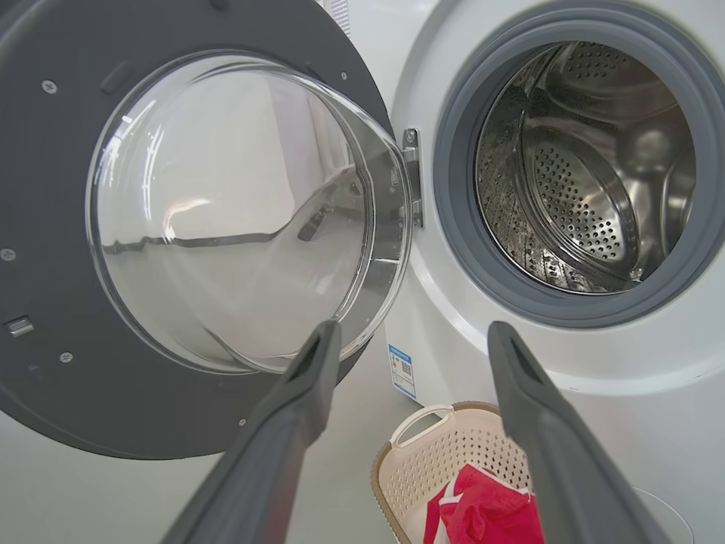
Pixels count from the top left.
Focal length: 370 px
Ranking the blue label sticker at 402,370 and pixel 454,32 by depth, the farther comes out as the blue label sticker at 402,370.
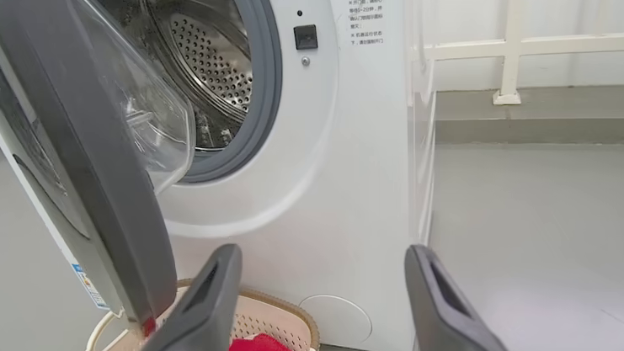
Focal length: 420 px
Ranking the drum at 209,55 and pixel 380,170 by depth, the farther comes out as the drum at 209,55.
